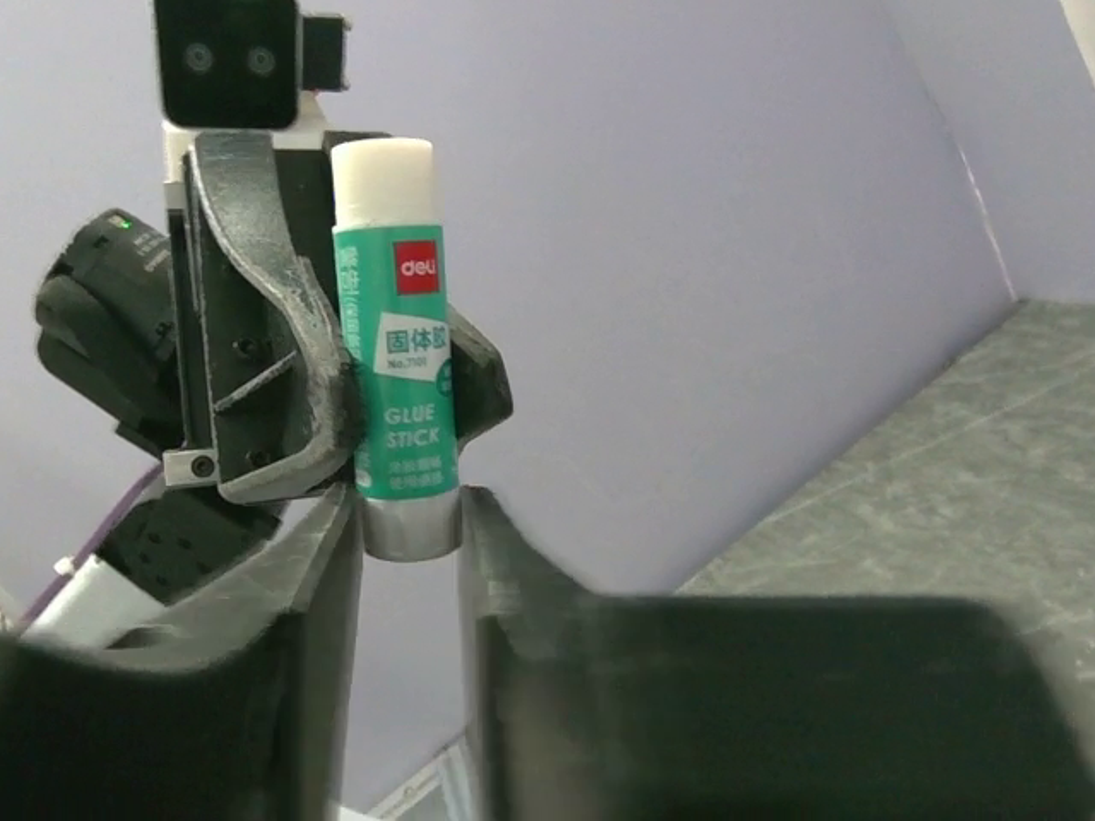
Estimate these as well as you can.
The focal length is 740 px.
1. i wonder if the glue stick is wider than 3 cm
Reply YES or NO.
NO.
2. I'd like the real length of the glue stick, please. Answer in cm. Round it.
~7 cm.
